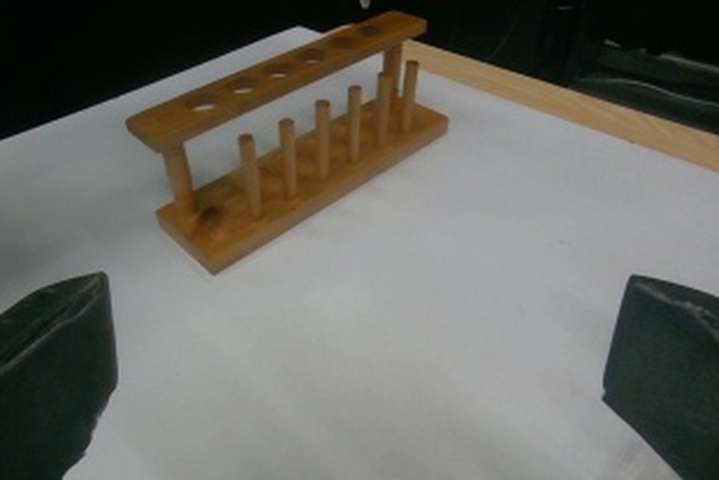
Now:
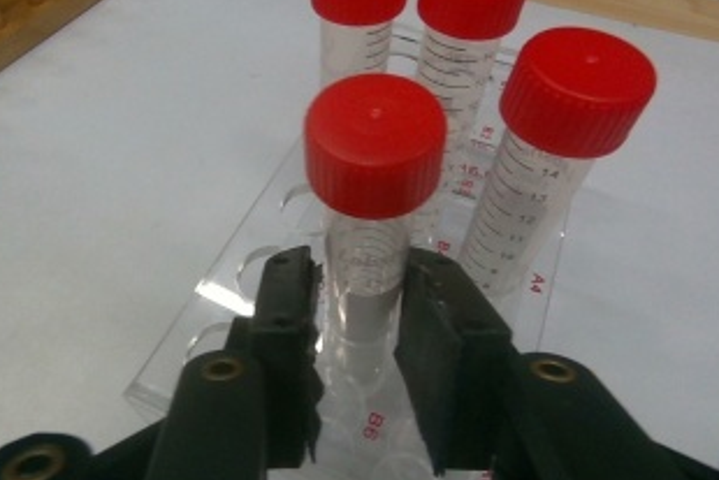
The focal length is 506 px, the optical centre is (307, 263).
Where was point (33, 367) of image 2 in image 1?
[393, 455]
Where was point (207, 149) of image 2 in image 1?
[525, 299]
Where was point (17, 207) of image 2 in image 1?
[367, 313]
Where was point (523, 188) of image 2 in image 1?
out of view
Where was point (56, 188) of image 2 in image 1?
[398, 305]
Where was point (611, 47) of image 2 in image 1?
out of view
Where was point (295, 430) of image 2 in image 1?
on the gripper
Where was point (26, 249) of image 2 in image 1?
[378, 351]
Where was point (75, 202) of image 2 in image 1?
[415, 320]
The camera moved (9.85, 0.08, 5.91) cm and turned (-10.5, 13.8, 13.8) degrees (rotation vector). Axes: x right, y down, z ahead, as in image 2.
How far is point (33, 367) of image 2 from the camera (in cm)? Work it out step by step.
In image 1: (393, 455)
Lens distortion: small
Without the rotation = (393, 455) rotated by (10.5, -13.8, -13.8) degrees = (300, 343)
Shift in x = 300 − 33 = 267 px
Pixels from centre = 300 − 307 = -7 px
Depth = (focal length × move right − pixels from centre × move ahead) ÷ shift = (506 × 9.85 − (-7) × 5.91) ÷ 267 = (4984.1 − (-41.37)) ÷ 267 = 5025.47 ÷ 267 = 18.8 cm
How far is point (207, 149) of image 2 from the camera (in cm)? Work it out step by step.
In image 1: (525, 299)
Lens distortion: small
Without the rotation = (525, 299) rotated by (10.5, -13.8, -13.8) degrees = (385, 171)
Shift in x = 385 − 207 = 178 px
Pixels from centre = 385 − 307 = 78 px
Depth = (focal length × move right − pixels from centre × move ahead) ÷ shift = (506 × 9.85 − 78 × 5.91) ÷ 178 = (4984.1 − 460.98) ÷ 178 = 4523.12 ÷ 178 = 25.4 cm
